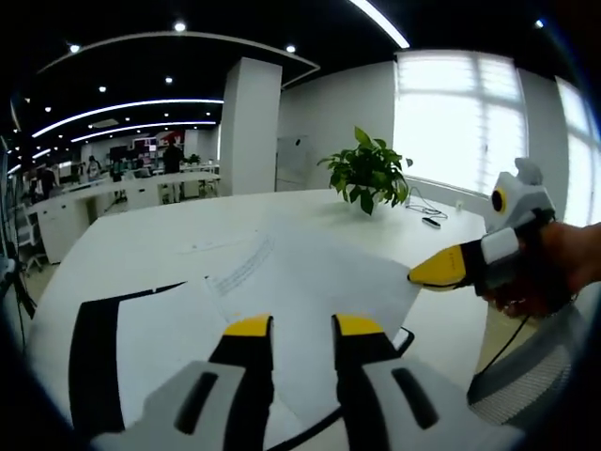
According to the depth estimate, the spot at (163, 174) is 344 centimeters from the camera.
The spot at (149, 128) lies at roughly 446 centimeters from the camera.
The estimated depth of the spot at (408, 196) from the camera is 121 centimeters.
